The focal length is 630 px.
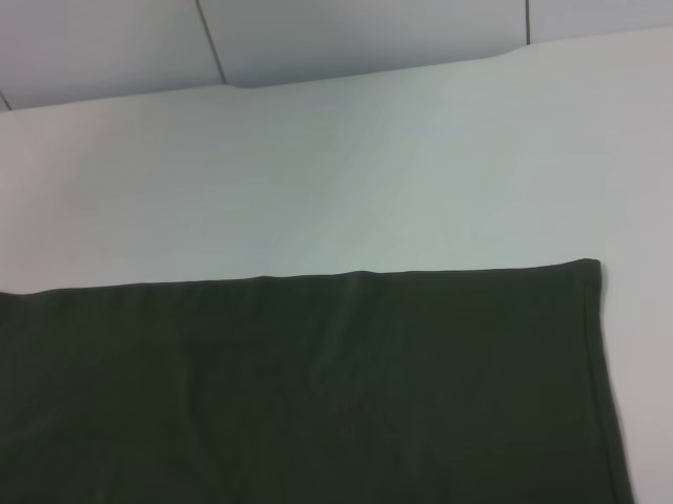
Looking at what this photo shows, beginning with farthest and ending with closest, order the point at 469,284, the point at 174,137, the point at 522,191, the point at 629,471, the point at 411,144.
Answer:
the point at 174,137, the point at 411,144, the point at 522,191, the point at 469,284, the point at 629,471

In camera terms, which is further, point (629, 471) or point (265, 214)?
point (265, 214)

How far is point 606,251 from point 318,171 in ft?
0.96

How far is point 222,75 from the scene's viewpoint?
873 mm

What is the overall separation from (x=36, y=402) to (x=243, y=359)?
15.1 cm

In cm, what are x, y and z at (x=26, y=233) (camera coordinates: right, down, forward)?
(-32.5, -2.1, 66.3)

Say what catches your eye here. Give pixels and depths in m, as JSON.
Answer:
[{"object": "grey panelled wall", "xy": [358, 32], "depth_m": 0.791}]

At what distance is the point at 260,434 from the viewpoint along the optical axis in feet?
1.29

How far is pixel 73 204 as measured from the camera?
2.282 ft

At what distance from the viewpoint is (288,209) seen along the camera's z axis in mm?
597

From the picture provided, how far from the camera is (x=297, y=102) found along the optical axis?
78.7 centimetres

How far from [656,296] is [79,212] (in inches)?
21.72

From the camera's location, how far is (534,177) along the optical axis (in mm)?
552

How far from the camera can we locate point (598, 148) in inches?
22.28

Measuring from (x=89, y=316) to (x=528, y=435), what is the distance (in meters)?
0.35

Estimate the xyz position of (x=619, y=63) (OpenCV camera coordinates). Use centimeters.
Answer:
(29.3, -20.3, 68.2)

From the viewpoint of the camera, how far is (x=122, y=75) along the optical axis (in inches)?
35.68

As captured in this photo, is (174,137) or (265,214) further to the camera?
(174,137)
